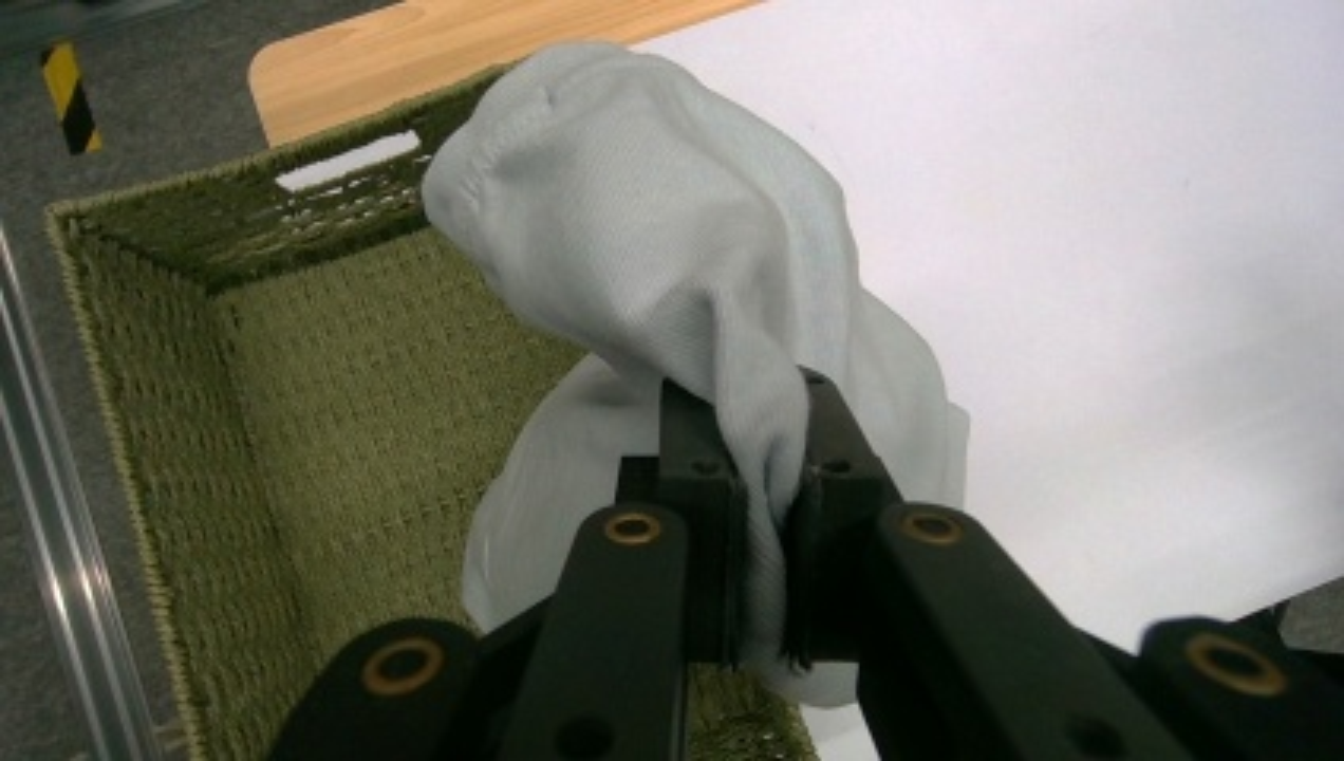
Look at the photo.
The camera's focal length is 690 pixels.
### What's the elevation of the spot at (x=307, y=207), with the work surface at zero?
Around 5.8 cm.

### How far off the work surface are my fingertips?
Around 32.6 cm.

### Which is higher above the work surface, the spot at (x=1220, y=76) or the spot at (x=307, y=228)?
The spot at (x=307, y=228).

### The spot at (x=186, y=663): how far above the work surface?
Around 11.7 cm.

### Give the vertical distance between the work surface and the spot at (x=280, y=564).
Around 1.9 cm.

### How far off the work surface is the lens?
Around 43.9 cm.

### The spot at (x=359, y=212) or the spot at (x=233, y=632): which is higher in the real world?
The spot at (x=233, y=632).

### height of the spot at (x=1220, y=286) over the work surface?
Around 0.0 cm.

